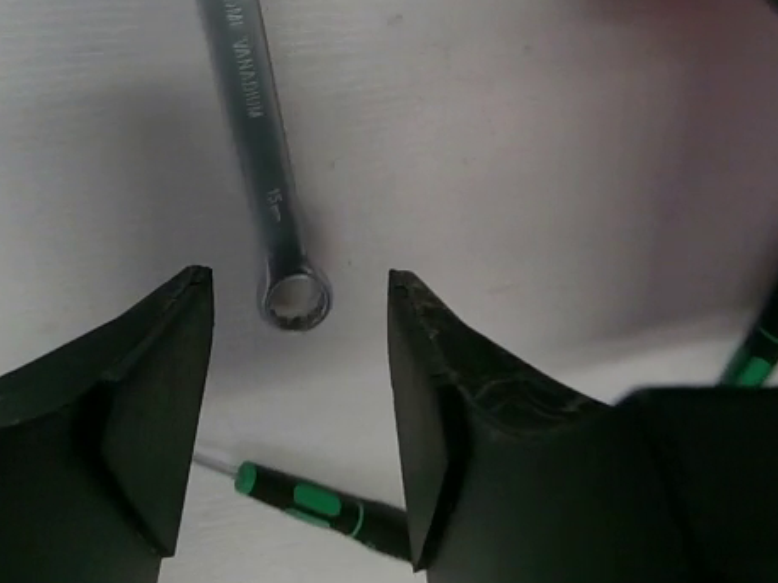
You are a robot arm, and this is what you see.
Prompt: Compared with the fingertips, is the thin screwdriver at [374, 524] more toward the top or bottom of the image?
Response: The thin screwdriver at [374, 524] is nearer the bottom of the image than the fingertips.

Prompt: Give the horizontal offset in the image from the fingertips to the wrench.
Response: 0.003 m to the left, approximately.

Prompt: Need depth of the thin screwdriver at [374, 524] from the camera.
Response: 0.254 m, roughly.

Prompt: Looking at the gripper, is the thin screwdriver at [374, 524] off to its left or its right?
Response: Looks like right.

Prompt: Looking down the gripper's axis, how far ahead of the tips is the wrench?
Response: About 0.029 m.

